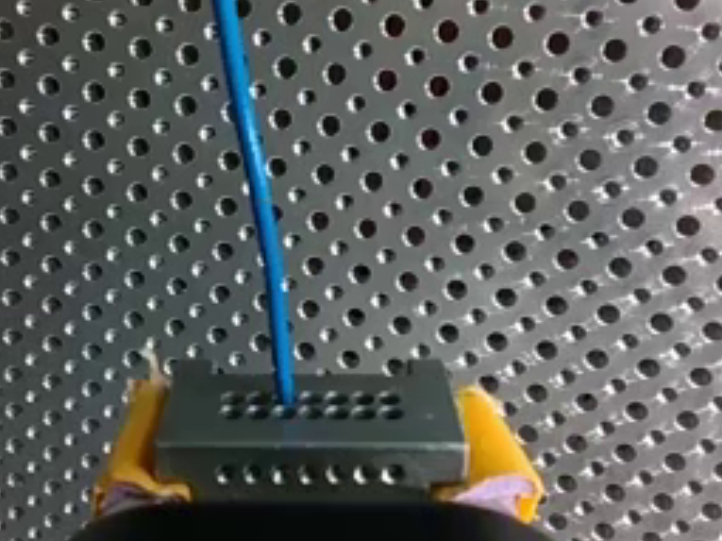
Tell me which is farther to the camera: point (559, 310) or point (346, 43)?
point (559, 310)

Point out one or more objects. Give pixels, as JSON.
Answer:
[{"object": "blue cable", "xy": [253, 168]}, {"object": "connector", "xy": [310, 423]}]

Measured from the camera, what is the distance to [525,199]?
0.346 metres

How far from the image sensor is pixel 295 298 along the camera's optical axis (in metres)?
0.369

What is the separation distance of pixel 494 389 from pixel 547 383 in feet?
0.074

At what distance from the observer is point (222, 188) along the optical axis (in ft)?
1.170

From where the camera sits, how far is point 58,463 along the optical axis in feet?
1.364

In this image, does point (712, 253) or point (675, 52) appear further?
point (712, 253)

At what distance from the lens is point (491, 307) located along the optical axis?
1.172 ft

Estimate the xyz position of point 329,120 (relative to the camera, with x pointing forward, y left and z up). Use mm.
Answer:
(345, 13, 61)

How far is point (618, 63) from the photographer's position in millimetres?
320

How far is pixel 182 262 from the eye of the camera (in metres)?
0.370

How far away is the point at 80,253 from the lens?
1.233 feet

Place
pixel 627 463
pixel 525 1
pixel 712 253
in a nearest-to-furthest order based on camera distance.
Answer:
pixel 525 1 → pixel 712 253 → pixel 627 463

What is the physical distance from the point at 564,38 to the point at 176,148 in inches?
6.25

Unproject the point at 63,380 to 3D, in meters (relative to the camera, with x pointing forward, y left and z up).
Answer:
(0.400, 0.143, -0.053)

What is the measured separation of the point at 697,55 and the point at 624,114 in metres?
0.031

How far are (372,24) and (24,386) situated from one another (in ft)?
0.779
